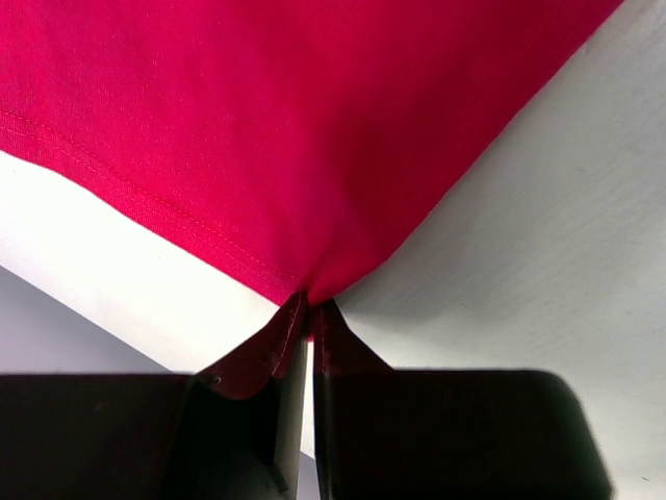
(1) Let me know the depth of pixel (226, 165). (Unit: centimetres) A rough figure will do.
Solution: ~12 centimetres.
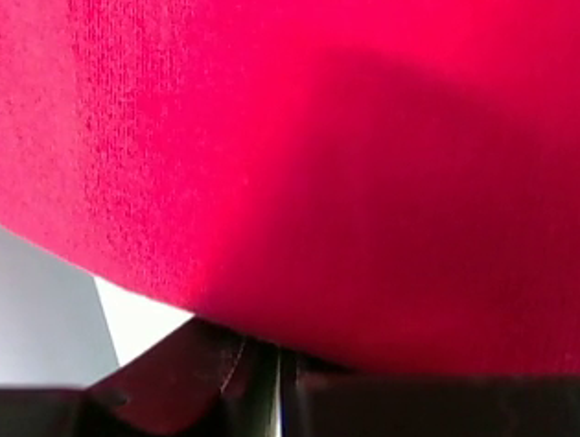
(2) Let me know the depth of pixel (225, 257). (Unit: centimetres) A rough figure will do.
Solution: ~11 centimetres.
